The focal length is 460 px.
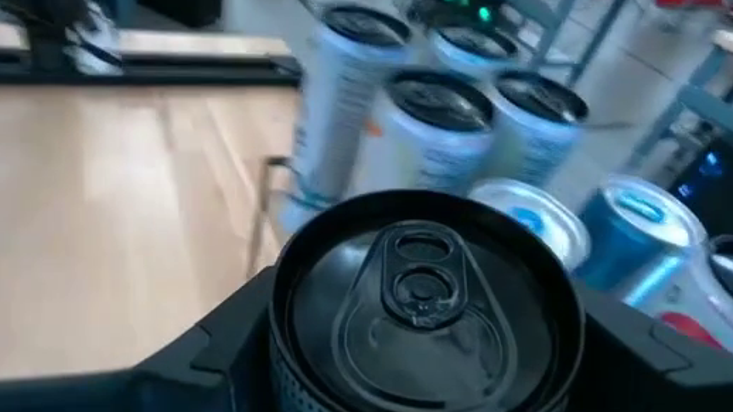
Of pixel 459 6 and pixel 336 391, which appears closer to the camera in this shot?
pixel 336 391

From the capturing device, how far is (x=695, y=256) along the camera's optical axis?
0.180 m

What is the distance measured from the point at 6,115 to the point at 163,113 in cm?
18.3

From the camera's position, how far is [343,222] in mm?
95

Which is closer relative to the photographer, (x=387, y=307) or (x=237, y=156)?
(x=387, y=307)

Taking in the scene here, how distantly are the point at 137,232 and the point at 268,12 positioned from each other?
3.041 metres

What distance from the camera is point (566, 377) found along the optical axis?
75 mm

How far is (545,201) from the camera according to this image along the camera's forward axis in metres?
0.209

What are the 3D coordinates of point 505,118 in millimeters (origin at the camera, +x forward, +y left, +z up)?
(235, -70, 44)

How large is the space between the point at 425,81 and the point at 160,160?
45.2 cm

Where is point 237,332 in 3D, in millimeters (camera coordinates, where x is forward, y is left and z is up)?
(75, 21, -21)

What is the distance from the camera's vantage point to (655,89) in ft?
13.319

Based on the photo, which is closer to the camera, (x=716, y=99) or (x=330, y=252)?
(x=330, y=252)

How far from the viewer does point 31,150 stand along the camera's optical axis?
0.528 metres

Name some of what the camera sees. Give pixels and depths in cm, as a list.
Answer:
- can (423, 315): 7.9 cm

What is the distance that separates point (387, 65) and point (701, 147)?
2826mm

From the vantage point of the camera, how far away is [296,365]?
0.073 metres

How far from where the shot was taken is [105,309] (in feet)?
1.333
